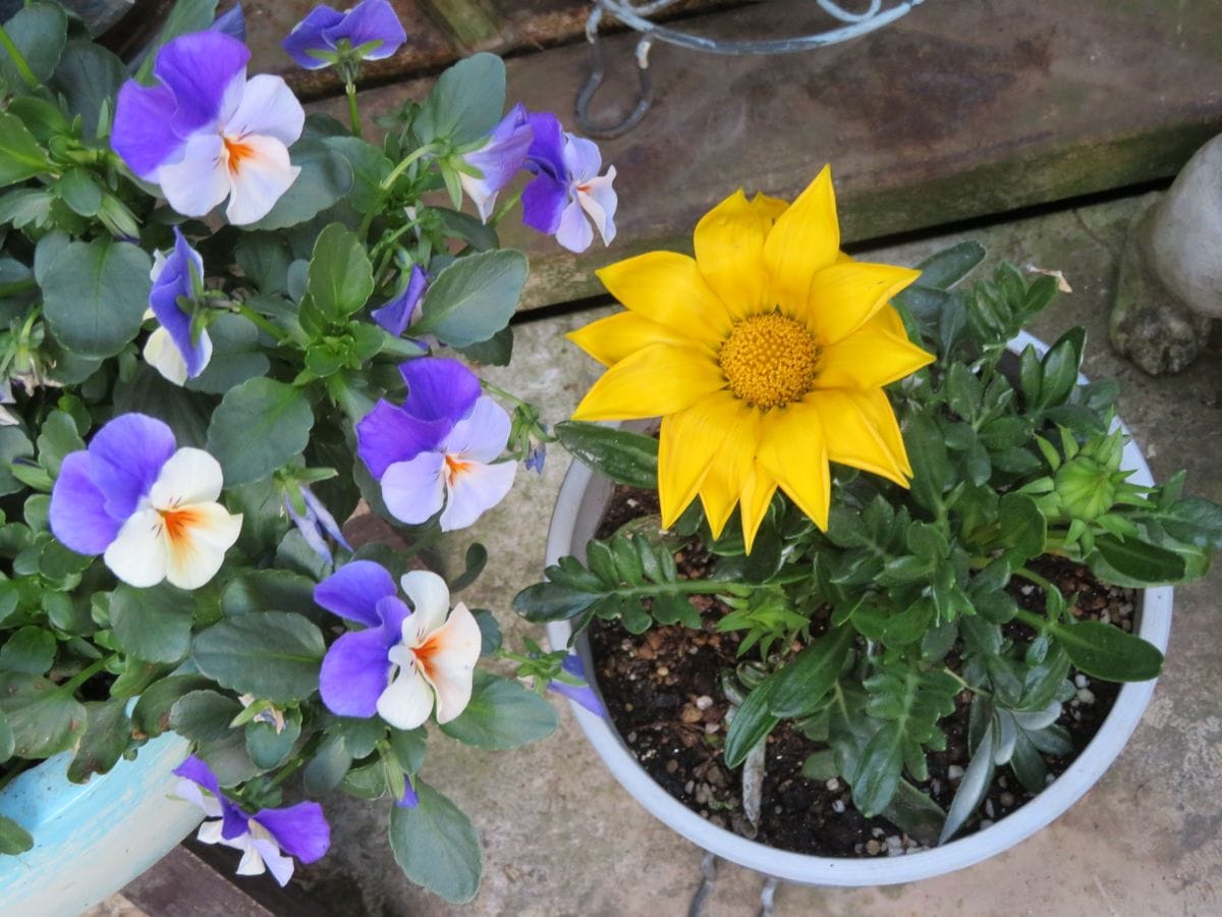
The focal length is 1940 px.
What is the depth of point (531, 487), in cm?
67.5
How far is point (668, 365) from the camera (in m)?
0.438
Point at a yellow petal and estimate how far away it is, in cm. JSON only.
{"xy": [652, 384], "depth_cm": 43.3}
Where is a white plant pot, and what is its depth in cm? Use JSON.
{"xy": [849, 872], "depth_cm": 53.0}
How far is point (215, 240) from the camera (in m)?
0.444
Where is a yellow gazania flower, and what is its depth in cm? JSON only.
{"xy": [757, 359], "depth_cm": 43.9}
